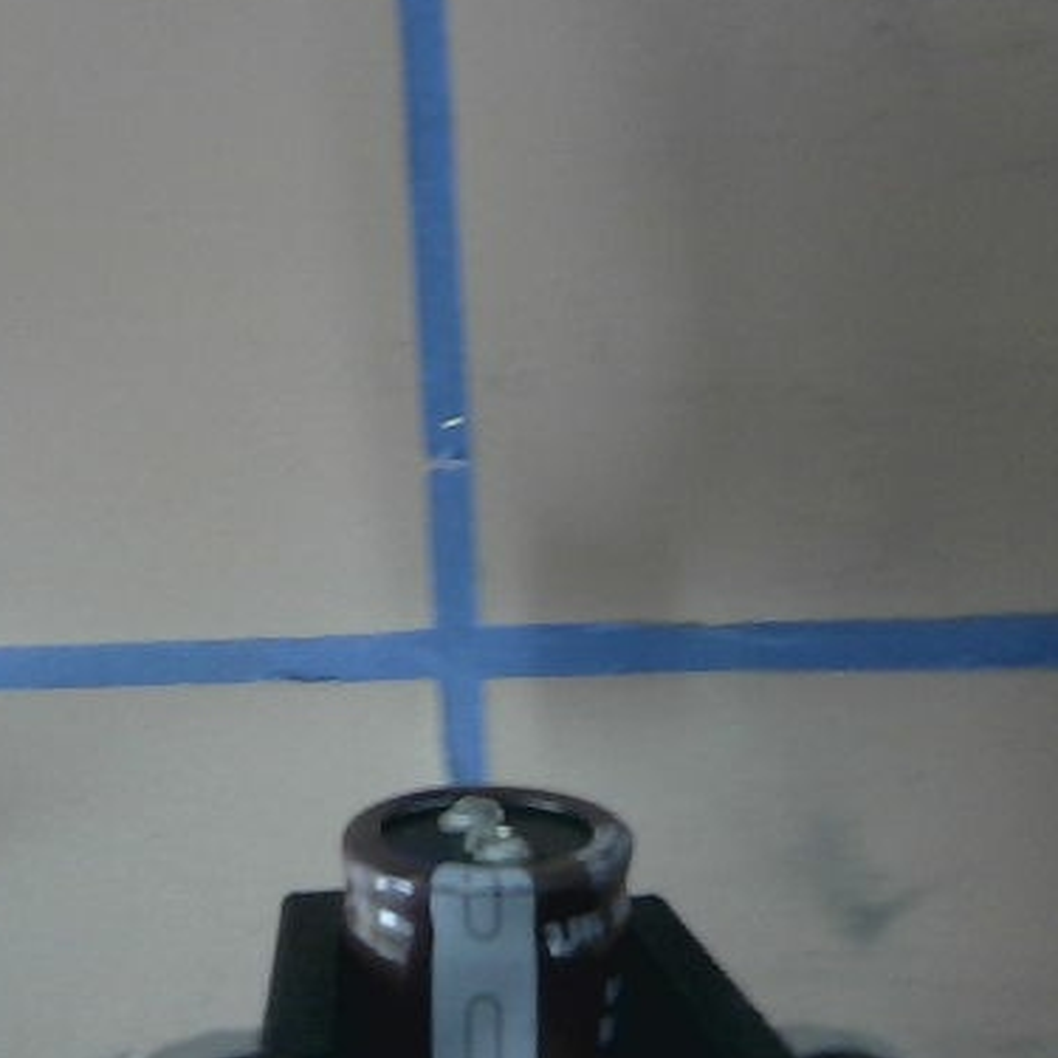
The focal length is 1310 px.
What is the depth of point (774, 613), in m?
0.259
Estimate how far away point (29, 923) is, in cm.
30.1
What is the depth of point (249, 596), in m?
0.284
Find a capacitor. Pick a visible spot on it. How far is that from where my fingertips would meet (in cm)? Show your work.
Where the fingertips would meet: pixel (478, 972), depth ≈ 16.0 cm
Capacitor: pixel (486, 892), depth ≈ 12.3 cm
Ahead = object depth − fingertip depth = 12.3 − 16.0 = -3.7 cm
Right of the fingertips ≈ -0.2 cm
Down from the fingertips ≈ -2.1 cm
Distance = √(ahead² + right² + down²) = √((-3.7)² + (-0.2)² + (-2.1)²) = 4.3 cm
